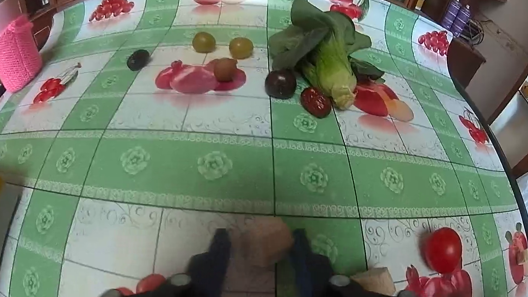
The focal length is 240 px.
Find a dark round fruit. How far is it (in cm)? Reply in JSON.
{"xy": [280, 83], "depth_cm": 18.4}
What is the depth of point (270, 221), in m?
0.116
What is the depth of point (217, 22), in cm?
26.9
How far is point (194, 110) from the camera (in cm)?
17.8
